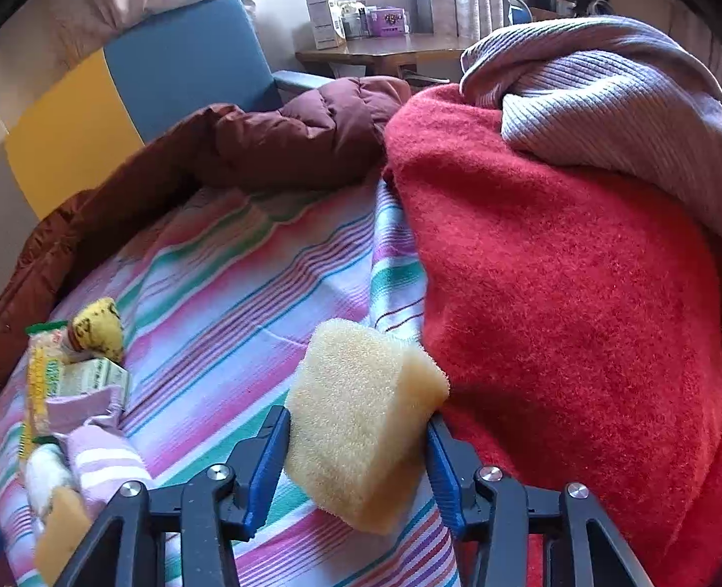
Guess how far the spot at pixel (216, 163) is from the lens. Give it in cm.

That's 24.9 cm.

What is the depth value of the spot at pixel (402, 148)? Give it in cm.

About 18.2 cm from the camera.

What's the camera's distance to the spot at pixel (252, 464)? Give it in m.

I'd say 0.073 m.

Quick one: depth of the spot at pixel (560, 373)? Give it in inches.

Approximately 3.9 in.

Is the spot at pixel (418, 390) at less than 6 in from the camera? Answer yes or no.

Yes

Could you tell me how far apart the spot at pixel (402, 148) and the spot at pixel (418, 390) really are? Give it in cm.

15.2 cm or so.

